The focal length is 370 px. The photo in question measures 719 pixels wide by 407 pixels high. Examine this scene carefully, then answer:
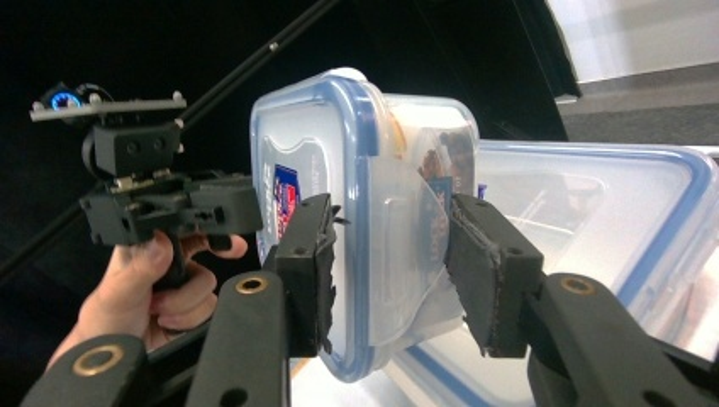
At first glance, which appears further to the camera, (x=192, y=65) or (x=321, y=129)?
(x=192, y=65)

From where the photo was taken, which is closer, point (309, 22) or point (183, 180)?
point (183, 180)

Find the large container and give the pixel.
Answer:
[592,221]

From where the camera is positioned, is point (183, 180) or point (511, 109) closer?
point (183, 180)

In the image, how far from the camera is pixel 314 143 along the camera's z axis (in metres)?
0.138

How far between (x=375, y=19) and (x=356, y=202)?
1.343m

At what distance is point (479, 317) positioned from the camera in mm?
83

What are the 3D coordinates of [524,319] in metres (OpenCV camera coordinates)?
(0.034, 0.024, 0.075)

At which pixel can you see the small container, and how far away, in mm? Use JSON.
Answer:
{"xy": [339, 204], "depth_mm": 115}

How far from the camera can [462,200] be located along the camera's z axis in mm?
106

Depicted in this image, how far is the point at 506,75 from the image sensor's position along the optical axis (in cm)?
138.5

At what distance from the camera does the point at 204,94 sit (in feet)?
3.620

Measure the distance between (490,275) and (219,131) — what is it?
46.37 inches

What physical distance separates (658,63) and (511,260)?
182.1 cm

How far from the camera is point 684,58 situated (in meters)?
1.335

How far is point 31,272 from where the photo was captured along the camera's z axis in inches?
38.31

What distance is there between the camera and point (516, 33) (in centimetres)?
126.5

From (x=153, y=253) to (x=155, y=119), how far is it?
0.317 feet

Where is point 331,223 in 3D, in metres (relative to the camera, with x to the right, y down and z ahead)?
(-0.007, 0.005, 0.097)
